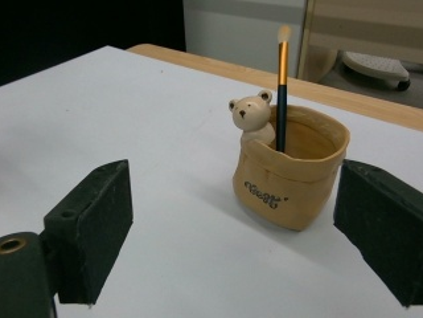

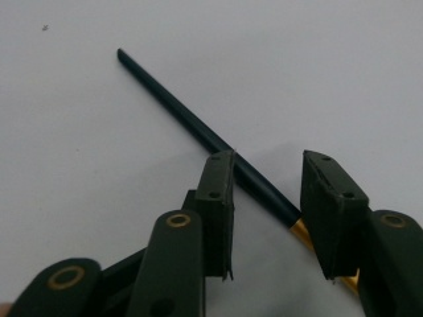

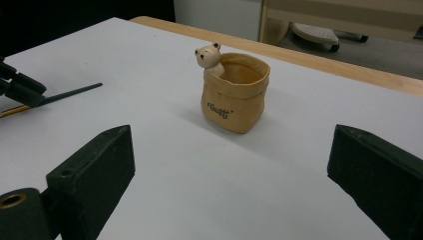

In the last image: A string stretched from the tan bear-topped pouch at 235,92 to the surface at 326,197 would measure 5.6 inches.
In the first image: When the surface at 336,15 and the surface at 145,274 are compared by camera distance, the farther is the surface at 336,15.
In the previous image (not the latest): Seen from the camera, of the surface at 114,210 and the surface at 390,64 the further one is the surface at 390,64.
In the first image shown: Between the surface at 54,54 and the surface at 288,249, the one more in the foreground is the surface at 288,249.
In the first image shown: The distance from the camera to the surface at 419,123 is 14.9 inches.
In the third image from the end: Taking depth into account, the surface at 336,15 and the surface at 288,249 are 53.3 inches apart.
